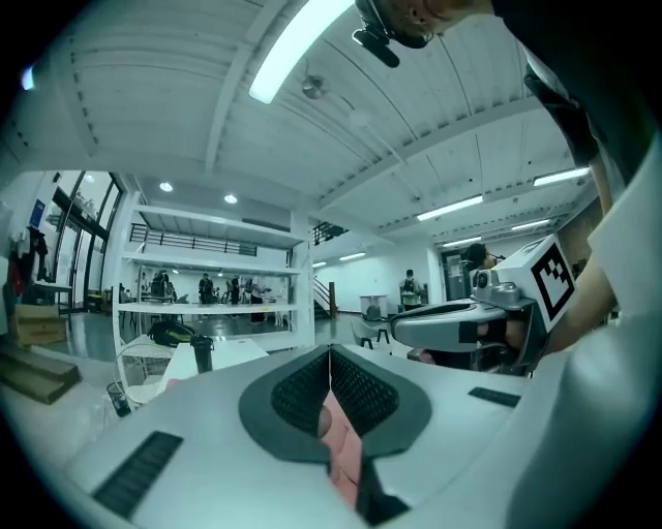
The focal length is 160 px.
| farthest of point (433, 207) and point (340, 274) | point (340, 274) |
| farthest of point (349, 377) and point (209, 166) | point (209, 166) |
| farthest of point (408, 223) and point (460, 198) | point (408, 223) |
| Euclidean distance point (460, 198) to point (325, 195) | 280 cm |
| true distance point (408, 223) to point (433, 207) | 75 cm |
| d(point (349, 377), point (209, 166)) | 255 cm |
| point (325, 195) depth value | 274 cm |
